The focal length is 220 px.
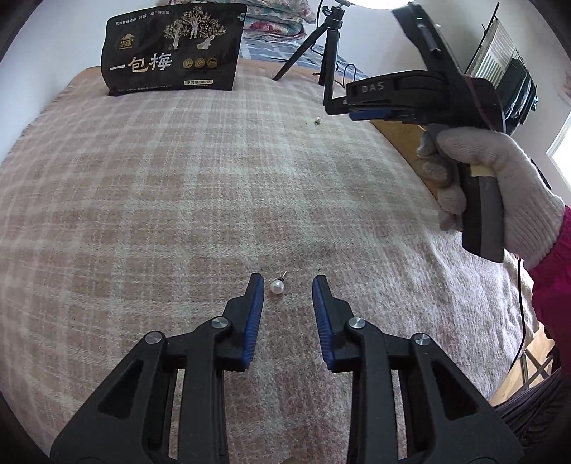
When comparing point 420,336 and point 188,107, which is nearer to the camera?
point 420,336

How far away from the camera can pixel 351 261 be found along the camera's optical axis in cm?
16.5

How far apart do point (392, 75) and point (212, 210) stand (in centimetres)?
16.8

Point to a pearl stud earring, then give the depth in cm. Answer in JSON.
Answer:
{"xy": [277, 285], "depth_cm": 13.7}

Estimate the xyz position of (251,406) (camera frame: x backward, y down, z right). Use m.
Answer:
(-0.095, 0.099, -0.019)

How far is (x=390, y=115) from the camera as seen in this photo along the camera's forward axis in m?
0.153

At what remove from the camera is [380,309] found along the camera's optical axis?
0.484 ft

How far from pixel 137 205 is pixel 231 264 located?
0.299 ft

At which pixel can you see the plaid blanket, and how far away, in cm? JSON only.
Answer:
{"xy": [177, 199], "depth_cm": 15.8}

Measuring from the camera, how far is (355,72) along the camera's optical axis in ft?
2.418

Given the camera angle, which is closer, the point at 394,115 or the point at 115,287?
the point at 115,287

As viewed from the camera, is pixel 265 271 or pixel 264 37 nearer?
pixel 265 271

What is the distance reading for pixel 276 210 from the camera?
17.4 cm

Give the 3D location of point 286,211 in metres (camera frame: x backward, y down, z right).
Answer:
(-0.176, -0.016, 0.001)

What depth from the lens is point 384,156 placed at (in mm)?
276

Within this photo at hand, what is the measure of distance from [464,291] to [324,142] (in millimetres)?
244

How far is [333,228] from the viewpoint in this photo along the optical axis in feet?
0.586

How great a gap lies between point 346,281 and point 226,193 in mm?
116

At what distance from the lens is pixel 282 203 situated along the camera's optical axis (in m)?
0.180
